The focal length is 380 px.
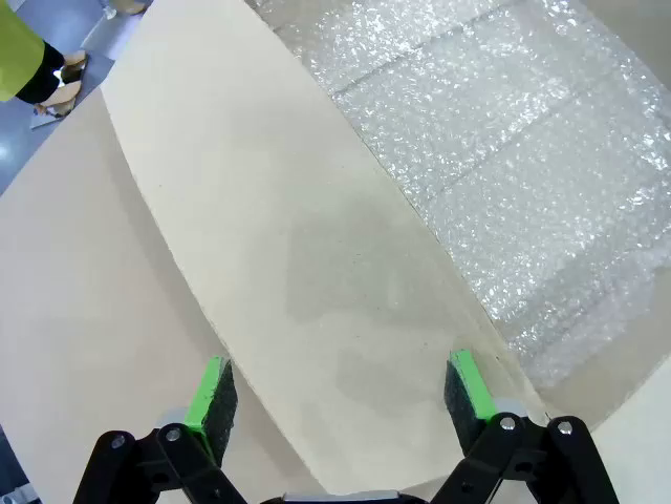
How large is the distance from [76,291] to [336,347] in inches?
9.76

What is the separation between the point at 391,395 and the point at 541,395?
140 millimetres

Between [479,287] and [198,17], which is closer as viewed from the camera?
[198,17]

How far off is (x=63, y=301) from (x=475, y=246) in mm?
330

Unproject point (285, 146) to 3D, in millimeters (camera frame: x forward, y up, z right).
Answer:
(158, 48, -21)

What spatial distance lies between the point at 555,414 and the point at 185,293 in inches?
10.75

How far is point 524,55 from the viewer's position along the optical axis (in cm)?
23.1

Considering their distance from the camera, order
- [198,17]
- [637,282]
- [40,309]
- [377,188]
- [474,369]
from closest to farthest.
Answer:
[474,369], [377,188], [198,17], [637,282], [40,309]

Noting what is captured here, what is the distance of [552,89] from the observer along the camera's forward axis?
0.226 metres

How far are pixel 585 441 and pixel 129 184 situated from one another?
0.321 metres

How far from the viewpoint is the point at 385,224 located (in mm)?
145

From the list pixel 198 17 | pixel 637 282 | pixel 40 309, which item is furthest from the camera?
pixel 40 309

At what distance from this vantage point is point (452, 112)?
0.778 ft

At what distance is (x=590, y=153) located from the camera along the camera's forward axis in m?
0.219

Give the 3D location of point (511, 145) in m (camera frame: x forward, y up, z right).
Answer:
(0.229, 0.075, 0.118)

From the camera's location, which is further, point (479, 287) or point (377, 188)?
point (479, 287)

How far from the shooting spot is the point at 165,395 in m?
0.251

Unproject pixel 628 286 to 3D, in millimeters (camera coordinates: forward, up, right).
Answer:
(208, -20, 204)

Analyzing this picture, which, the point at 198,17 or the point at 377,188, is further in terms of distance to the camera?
the point at 198,17

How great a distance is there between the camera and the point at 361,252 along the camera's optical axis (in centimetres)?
14.9

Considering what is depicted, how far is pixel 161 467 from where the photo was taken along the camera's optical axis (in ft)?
0.283

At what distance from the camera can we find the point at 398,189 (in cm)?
14.3

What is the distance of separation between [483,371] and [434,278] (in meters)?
0.041
